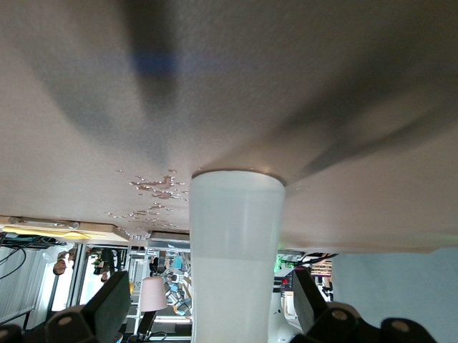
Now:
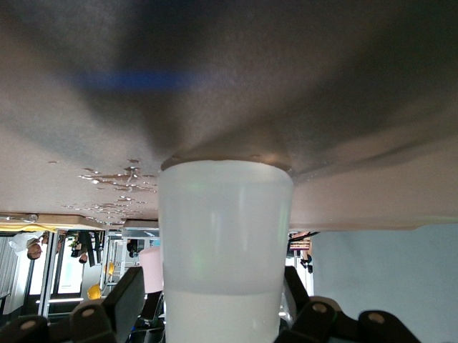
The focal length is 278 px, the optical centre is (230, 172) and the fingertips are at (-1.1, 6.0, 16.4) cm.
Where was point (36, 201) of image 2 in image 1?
[83, 206]
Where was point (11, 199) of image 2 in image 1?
[62, 203]
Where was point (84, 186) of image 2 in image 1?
[127, 191]
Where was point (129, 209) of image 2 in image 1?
[158, 218]
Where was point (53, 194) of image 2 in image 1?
[98, 199]
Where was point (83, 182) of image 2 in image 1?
[127, 188]
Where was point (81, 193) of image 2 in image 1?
[122, 199]
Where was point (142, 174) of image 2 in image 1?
[176, 181]
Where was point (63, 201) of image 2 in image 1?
[105, 207]
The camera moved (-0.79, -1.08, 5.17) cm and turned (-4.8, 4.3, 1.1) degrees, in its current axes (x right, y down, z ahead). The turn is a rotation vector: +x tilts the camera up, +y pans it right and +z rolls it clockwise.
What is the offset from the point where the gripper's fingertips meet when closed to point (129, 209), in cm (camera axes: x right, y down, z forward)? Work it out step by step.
In image 1: (158, 218)
Lens distortion: small
With the camera's turn undone = (158, 218) rotated by (4.8, -4.3, -1.1) degrees = (137, 197)
Disparity in y = 197 - 209 = -12 px
Pixels from centre = 197 - 172 = 25 px
Depth = (focal length * move down - pixels from centre * move ahead) / disparity = (278 * (-1.08) - 25 * 5.17) / (-12) = (-300.24 - 129.25) / (-12) = -429.49 / (-12) = 35.8 cm
Right of the camera ~ -13.2 cm
Down from the camera ~ 4.8 cm
From the fingertips = (right, down, depth) - fingertips = (-13.2, 4.8, 35.8) - (-1.1, 6.0, 16.4) = (-12.1, -1.2, 19.4) cm
Between the fingers? no
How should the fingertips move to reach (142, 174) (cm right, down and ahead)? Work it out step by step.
In image 1: (176, 181)
Lens distortion: small
With the camera's turn undone = (176, 181) rotated by (4.8, -4.3, -1.1) degrees = (154, 159)
Disparity in y = 159 - 174 = -15 px
Pixels from centre = 159 - 172 = -13 px
Depth = (focal length * move down - pixels from centre * move ahead) / disparity = (278 * (-1.08) - (-13) * 5.17) / (-15) = (-300.24 - (-67.21)) / (-15) = -233.03 / (-15) = 15.5 cm
Right of the camera = (x - centre x) * depth / focal length = (142 - 230) * 15.5 / 278 = -4.9 cm
Down from the camera = (y - centre y) * depth / focal length = (174 - 172) * 15.5 / 278 = 0.1 cm
From the fingertips = (right, down, depth) - fingertips = (-4.9, 0.1, 15.5) - (-1.1, 6.0, 16.4) = (-3.8, -5.9, -0.9) cm
Between the fingers? no
